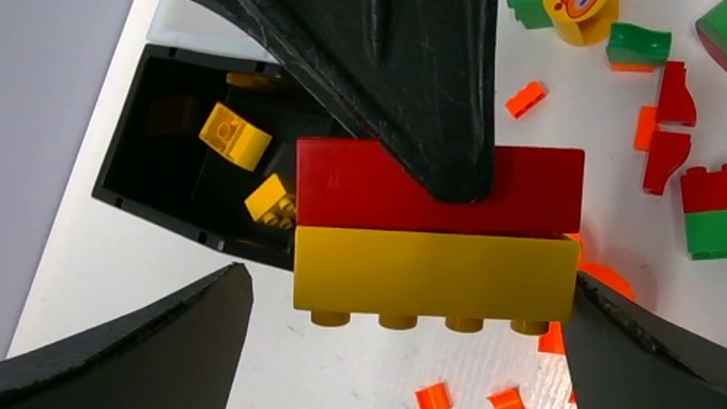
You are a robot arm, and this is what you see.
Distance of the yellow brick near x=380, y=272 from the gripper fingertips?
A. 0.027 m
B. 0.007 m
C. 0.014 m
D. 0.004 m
A
